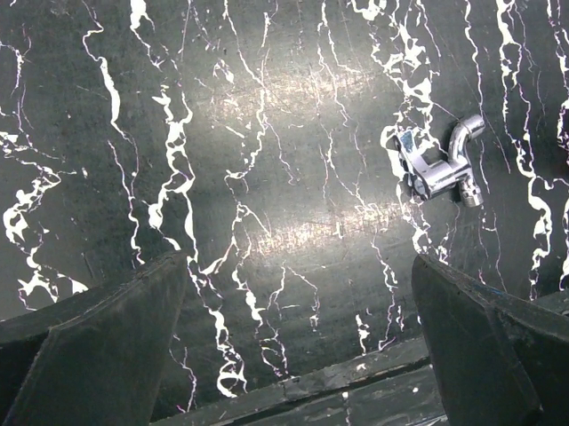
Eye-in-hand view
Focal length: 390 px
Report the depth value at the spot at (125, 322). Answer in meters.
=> 0.104 metres
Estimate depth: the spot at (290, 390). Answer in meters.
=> 0.375 metres
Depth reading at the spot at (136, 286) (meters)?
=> 0.110 metres
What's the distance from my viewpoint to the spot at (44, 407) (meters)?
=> 0.072 metres
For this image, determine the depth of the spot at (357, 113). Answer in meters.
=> 0.341 metres
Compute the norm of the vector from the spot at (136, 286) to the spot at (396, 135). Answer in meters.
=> 0.294 metres
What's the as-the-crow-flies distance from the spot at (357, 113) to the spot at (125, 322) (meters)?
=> 0.287 metres
